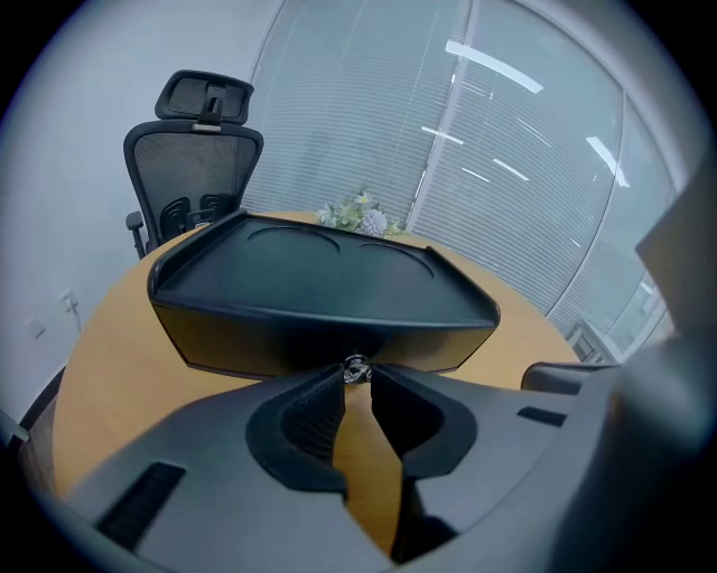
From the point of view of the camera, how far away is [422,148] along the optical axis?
0.575 m

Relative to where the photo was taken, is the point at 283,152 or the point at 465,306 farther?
the point at 283,152

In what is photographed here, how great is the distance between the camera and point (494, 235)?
65.0 cm

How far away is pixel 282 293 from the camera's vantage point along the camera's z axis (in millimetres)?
97

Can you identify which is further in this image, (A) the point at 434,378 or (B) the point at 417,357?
(B) the point at 417,357

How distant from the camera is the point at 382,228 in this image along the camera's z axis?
367 mm

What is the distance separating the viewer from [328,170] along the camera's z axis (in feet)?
2.312

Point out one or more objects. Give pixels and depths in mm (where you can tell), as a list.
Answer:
- office chair (195, 156)
- black box (324, 302): 100 mm
- small metal knob (355, 367): 102 mm

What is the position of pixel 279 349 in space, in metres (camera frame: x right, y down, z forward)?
(-0.049, 0.040, 0.095)

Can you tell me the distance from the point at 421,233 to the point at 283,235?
73.0 cm

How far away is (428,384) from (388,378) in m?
0.022

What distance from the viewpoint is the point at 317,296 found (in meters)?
0.102

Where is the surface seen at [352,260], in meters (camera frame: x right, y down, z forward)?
(-0.005, -0.021, 0.137)

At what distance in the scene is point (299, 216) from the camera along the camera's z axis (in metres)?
0.453

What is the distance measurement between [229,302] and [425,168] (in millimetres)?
824

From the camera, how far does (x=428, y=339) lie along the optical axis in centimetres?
10.9

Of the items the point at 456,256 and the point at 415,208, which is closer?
the point at 456,256

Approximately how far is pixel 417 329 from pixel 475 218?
0.804m
